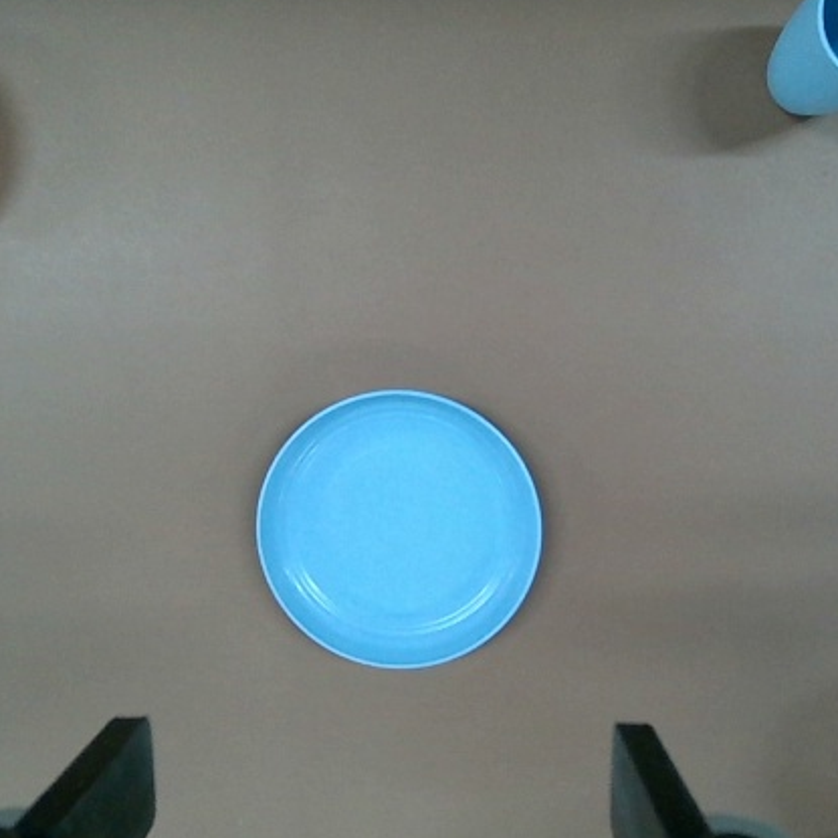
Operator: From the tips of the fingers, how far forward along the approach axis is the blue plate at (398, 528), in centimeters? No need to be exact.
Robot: 40
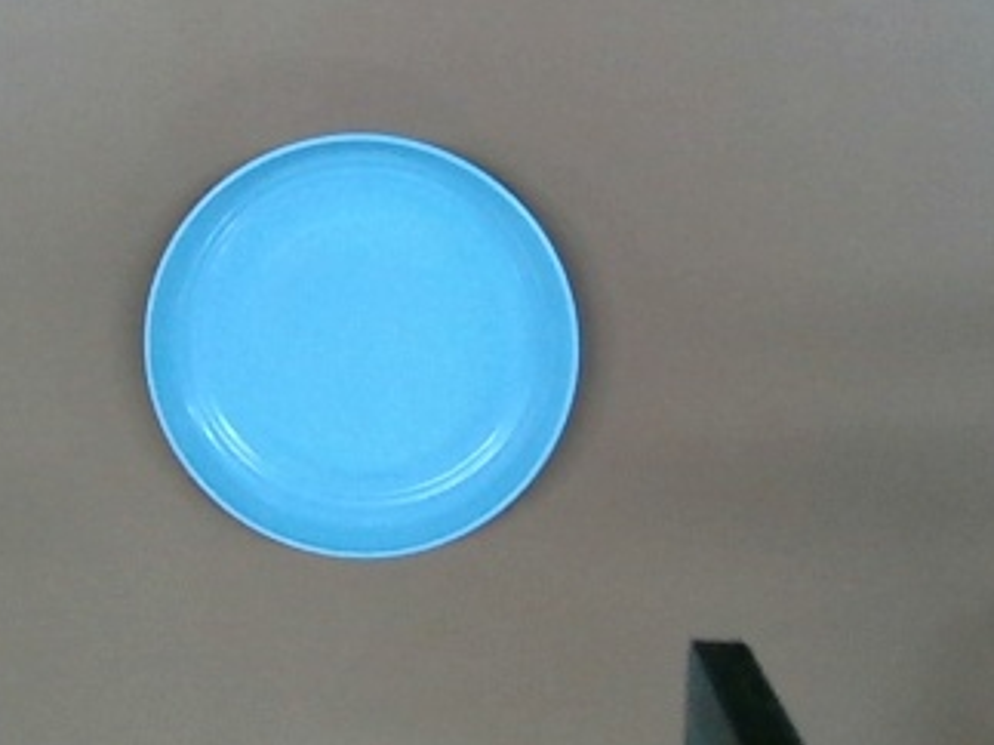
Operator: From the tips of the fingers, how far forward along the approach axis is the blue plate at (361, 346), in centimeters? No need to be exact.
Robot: 40
